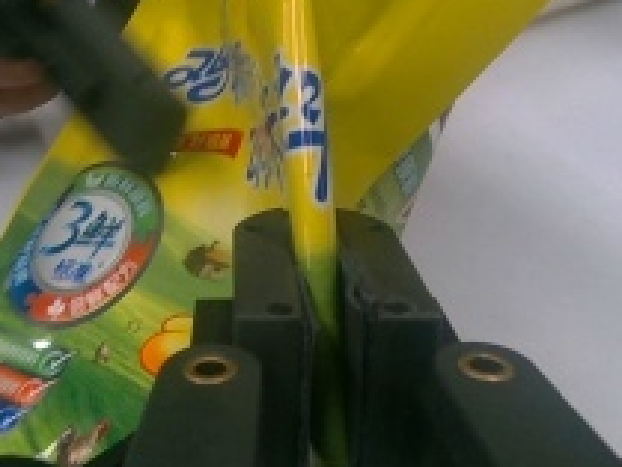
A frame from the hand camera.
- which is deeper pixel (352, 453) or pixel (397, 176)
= pixel (397, 176)
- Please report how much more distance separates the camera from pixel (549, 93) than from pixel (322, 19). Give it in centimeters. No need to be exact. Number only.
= 14
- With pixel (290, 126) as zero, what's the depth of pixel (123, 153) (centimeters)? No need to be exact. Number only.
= 5
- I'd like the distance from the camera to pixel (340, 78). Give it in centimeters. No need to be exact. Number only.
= 13
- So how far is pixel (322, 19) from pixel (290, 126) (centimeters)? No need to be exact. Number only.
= 3
